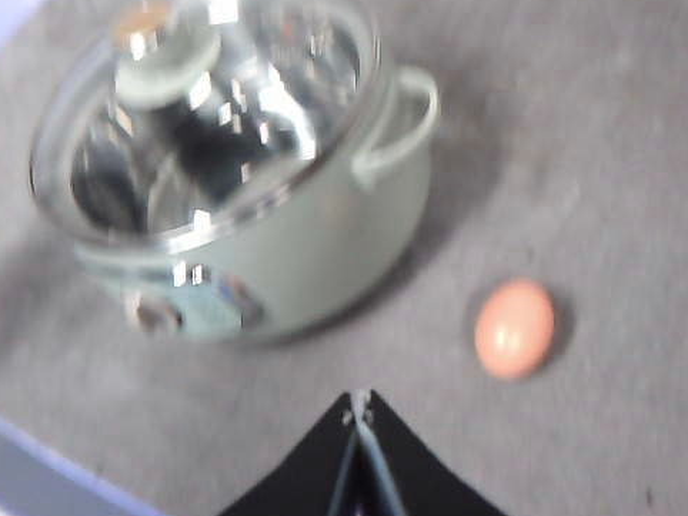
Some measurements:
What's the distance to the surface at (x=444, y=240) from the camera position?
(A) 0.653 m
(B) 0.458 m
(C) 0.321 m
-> B
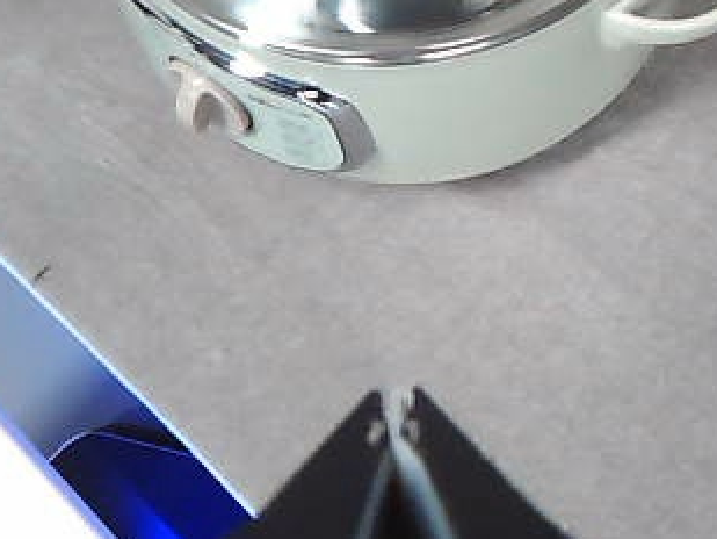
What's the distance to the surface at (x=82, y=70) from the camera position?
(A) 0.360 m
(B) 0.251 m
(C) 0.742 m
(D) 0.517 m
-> D
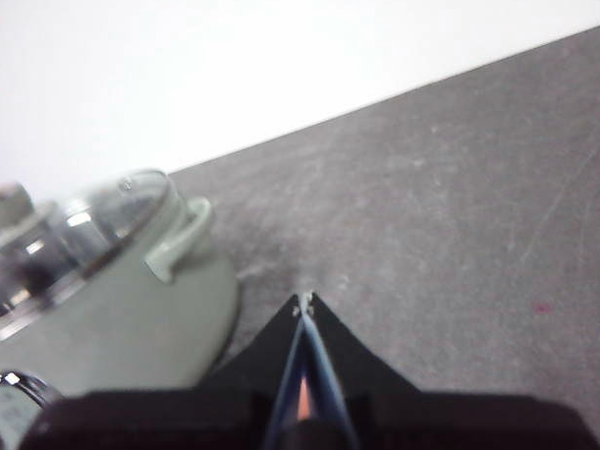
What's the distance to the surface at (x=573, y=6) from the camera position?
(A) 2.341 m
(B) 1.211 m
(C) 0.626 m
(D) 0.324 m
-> C
